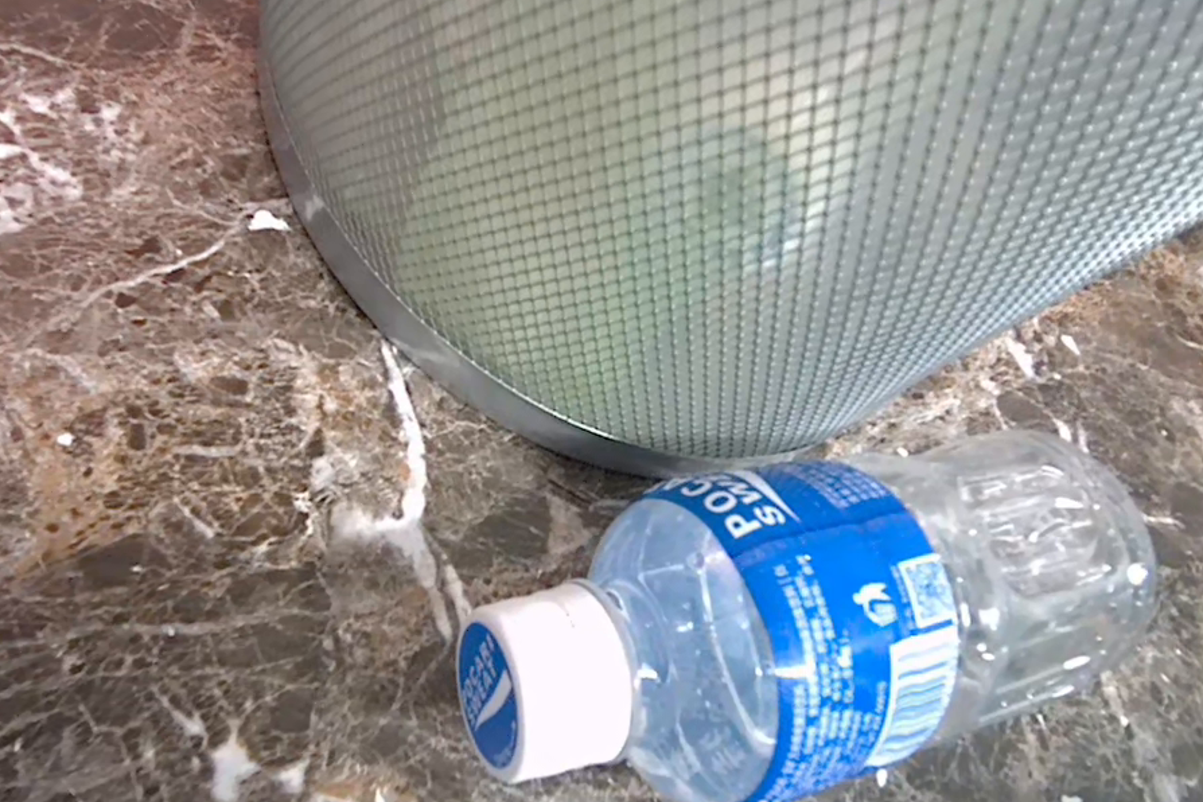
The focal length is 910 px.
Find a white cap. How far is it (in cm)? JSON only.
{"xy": [540, 654], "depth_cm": 15.6}
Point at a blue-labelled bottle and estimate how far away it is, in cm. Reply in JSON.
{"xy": [809, 614], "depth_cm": 16.1}
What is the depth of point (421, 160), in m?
0.177
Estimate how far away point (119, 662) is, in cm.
17.5
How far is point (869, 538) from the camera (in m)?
0.174
